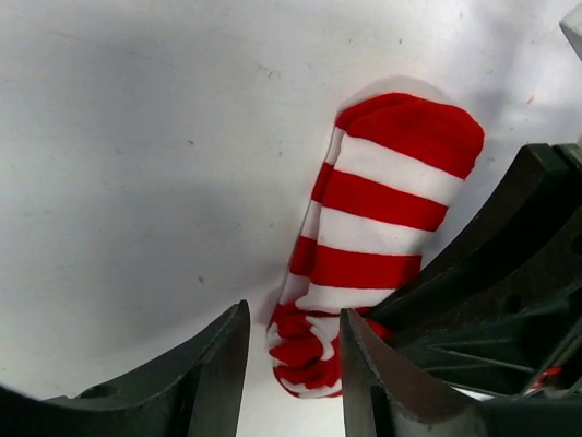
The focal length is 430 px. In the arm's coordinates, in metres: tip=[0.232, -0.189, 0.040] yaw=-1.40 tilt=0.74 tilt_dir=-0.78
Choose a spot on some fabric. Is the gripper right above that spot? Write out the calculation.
Fabric: pixel (403, 153)
Going straight down, the gripper lands at: (247, 277)
Gap right in the image ~ 0.072 m
Gap up in the image ~ 0.042 m
Image right, in the arm's axes = (cos(yaw), sin(yaw)) = (cos(-1.40), sin(-1.40)) = (0.170, -0.985)
Image up, in the arm's axes = (-sin(yaw), cos(yaw)) = (0.985, 0.170)
Move = gap right * image right + gap up * image up = 0.072 * (0.170, -0.985) + 0.042 * (0.985, 0.170) = (0.054, -0.064) m
Goal = tip + move = (0.232, -0.189) + (0.054, -0.064) = (0.286, -0.253) m
Length of the move = sqrt(0.054**2 + (-0.064)**2) = 0.084 m
Lined up (within 0.02 m)? 0.084 >= 0.02, so no
